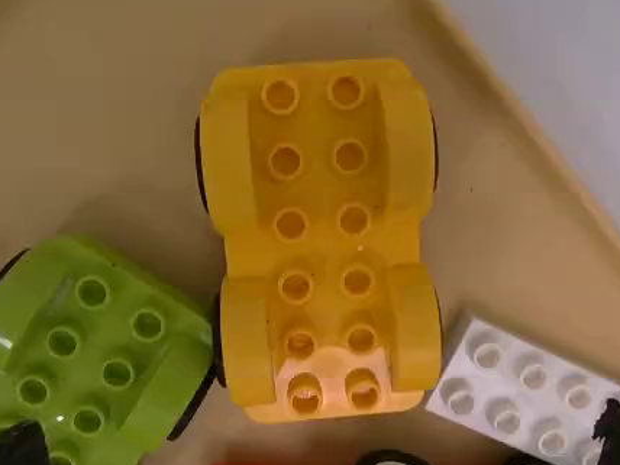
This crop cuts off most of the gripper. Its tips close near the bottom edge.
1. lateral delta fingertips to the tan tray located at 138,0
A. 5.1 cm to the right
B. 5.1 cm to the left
B
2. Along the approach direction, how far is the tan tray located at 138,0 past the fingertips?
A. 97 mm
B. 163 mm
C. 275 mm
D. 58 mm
A
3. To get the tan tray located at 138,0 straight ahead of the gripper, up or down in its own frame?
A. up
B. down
A
